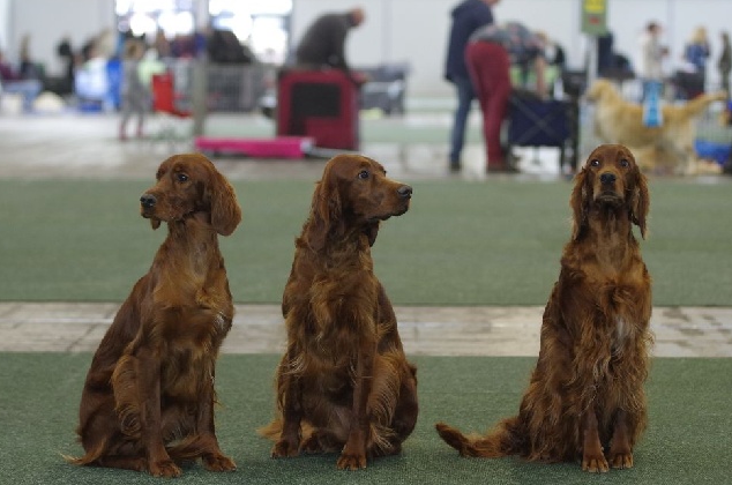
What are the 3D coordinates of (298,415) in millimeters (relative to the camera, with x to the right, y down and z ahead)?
(-206, 525, 4181)

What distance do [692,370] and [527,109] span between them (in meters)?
8.90

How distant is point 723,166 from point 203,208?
11.5m

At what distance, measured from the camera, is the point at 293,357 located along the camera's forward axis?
4.06 meters

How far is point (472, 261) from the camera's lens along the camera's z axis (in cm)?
832

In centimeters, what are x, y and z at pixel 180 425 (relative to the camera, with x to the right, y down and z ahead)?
(-54, 53, 399)

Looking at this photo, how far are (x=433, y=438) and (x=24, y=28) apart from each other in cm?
3799

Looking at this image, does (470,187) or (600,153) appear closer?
(600,153)

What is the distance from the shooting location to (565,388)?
13.0ft

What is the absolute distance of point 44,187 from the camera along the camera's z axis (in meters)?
12.5

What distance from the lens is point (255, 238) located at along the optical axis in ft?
30.2

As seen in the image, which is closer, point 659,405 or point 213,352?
point 213,352

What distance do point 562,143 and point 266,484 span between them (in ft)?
35.3

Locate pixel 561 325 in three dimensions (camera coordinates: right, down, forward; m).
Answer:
(0.56, 0.24, 3.97)

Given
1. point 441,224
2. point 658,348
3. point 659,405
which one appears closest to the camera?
point 659,405

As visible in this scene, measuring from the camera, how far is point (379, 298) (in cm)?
404

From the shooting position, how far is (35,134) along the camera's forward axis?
20.9 meters

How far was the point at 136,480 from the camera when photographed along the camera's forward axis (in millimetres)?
3894

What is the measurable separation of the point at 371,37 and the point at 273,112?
2061cm

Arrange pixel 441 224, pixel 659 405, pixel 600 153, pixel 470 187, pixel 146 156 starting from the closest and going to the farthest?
pixel 600 153 < pixel 659 405 < pixel 441 224 < pixel 470 187 < pixel 146 156

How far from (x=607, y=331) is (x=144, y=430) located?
52.5 inches

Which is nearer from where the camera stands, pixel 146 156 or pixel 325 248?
pixel 325 248

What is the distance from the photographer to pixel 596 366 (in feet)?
12.8
